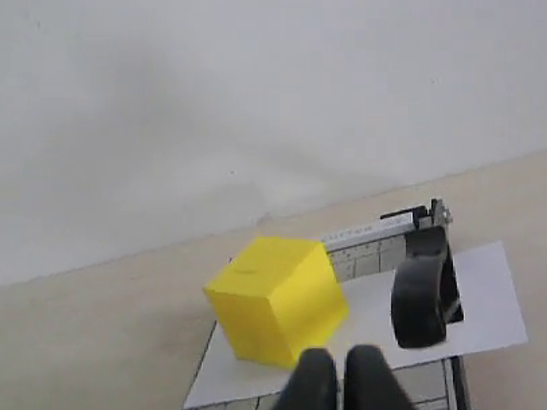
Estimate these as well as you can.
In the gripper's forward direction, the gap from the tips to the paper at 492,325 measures 0.245 meters.
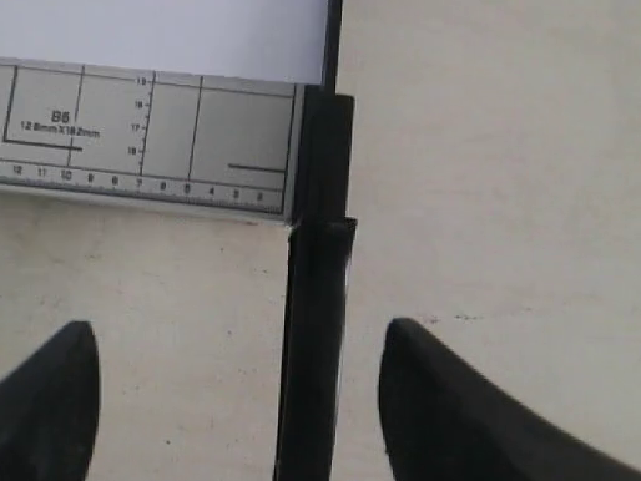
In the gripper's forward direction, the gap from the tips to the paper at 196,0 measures 0.175 meters.
